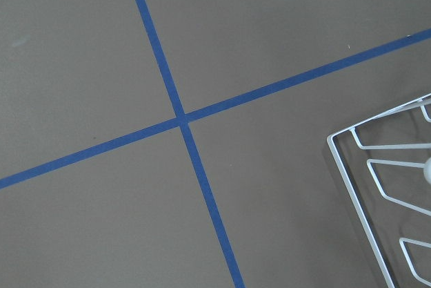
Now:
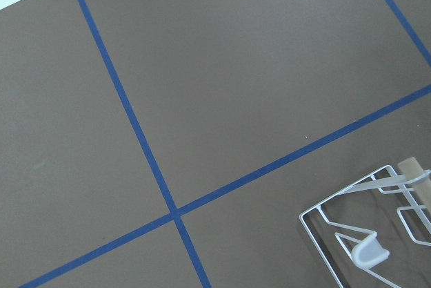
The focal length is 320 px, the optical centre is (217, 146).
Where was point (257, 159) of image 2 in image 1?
[287, 67]
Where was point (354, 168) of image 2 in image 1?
[399, 91]
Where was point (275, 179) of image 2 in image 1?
[305, 93]
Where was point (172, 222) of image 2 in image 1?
[178, 128]
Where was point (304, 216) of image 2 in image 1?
[334, 138]
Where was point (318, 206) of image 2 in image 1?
[351, 128]
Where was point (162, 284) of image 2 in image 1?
[160, 196]
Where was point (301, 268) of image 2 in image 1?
[321, 195]
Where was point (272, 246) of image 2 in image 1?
[290, 168]
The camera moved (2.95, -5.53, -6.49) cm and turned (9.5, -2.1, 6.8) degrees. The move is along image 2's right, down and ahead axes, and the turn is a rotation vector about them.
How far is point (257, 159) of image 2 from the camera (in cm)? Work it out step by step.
In image 1: (287, 67)
Lens distortion: small
Corrected for the turn = (287, 67) rotated by (-9.5, 2.1, -6.8) degrees = (291, 113)
Shift in y = 113 - 159 = -46 px
Pixels from centre = 113 - 146 = -33 px
Depth = (focal length * move down - pixels from centre * move ahead) / shift = (320 * (-5.53) - (-33) * (-6.49)) / (-46) = (-1769.6 - 214.17) / (-46) = -1983.77 / (-46) = 43.1 cm
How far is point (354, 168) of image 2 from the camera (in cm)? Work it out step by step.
In image 1: (399, 91)
Lens distortion: small
Corrected for the turn = (399, 91) rotated by (-9.5, 2.1, -6.8) degrees = (406, 122)
Shift in x = 406 - 354 = 52 px
Pixels from centre = 406 - 217 = 189 px
Depth = (focal length * move right - pixels from centre * move ahead) / shift = (320 * 2.95 - 189 * (-6.49)) / 52 = (944 - (-1226.61)) / 52 = 2170.61 / 52 = 41.7 cm
